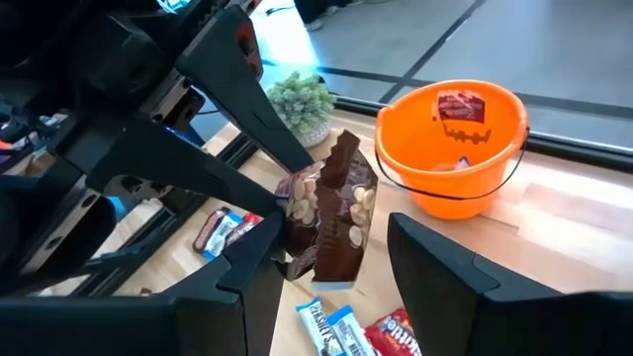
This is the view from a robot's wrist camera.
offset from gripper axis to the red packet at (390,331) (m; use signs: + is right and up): [+0.075, -0.237]
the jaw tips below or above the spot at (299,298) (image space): above
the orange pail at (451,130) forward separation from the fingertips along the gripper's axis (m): 0.365
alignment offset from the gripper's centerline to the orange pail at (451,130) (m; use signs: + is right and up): [+0.188, -0.047]
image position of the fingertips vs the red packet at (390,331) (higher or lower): higher
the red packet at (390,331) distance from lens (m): 0.362
